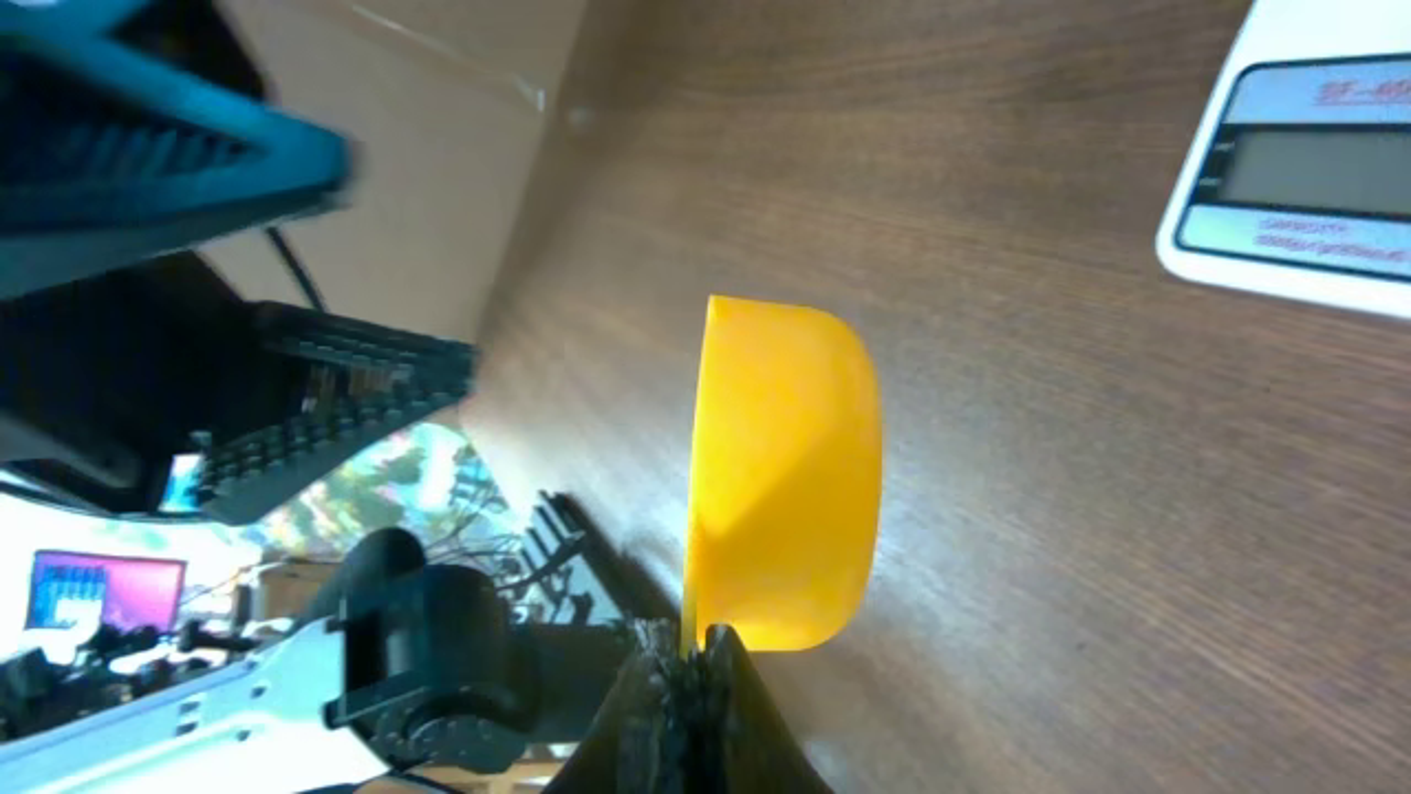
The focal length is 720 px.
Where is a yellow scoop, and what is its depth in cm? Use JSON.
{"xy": [785, 442], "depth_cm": 10.4}
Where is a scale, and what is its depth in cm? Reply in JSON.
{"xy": [1286, 223], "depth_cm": 20.0}
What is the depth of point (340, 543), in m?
2.430
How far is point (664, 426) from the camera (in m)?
0.479
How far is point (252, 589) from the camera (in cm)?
215.3
